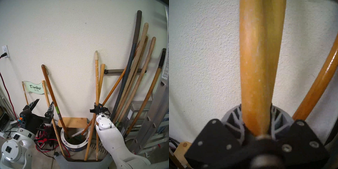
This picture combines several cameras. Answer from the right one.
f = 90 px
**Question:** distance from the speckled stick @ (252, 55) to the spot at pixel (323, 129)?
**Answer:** 41.6 centimeters.

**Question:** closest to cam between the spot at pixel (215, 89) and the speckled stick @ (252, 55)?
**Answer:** The speckled stick @ (252, 55).

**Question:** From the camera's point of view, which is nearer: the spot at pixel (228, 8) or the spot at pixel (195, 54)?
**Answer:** The spot at pixel (228, 8).

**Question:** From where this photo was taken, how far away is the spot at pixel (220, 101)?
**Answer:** 29.3 centimeters.

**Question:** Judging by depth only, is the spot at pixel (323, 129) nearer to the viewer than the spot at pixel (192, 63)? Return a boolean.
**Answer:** False

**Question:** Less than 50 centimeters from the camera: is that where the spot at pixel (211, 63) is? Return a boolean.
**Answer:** True

